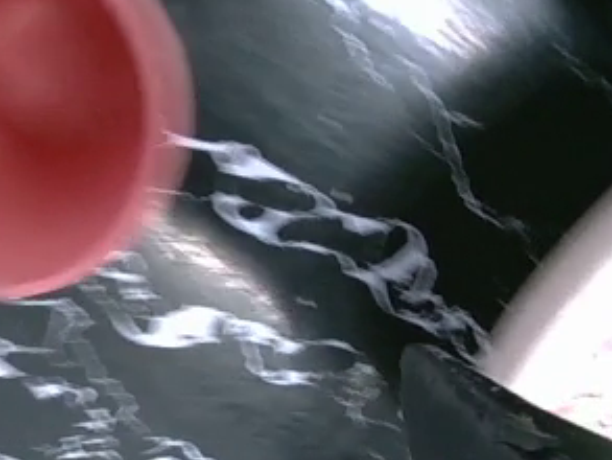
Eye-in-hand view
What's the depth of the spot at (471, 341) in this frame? 0.300 m
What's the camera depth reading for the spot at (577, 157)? 0.287 m
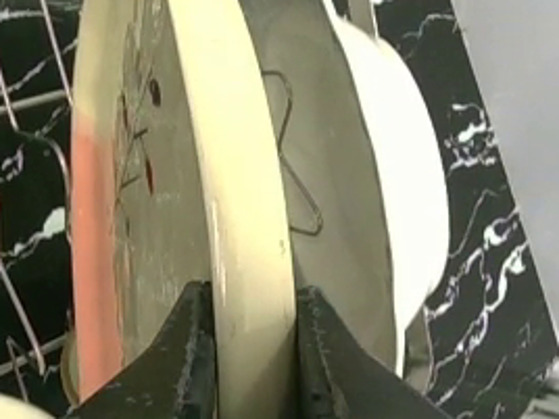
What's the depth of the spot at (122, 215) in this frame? 0.264 m
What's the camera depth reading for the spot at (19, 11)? 0.378 m
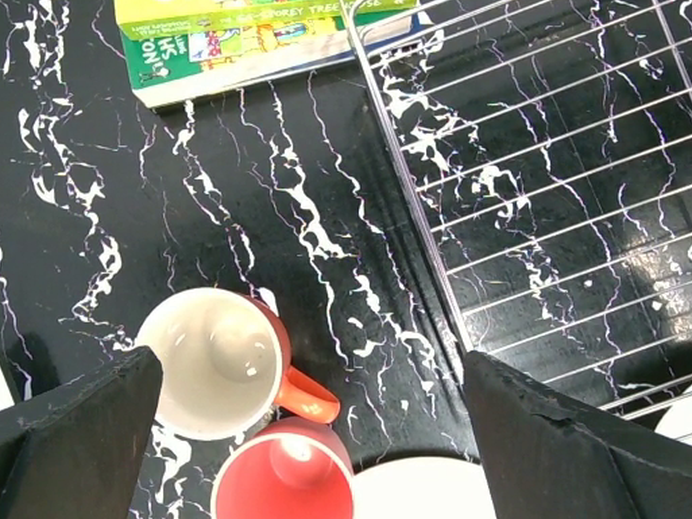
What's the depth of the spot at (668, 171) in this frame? 0.384 m
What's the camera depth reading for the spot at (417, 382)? 0.374 m
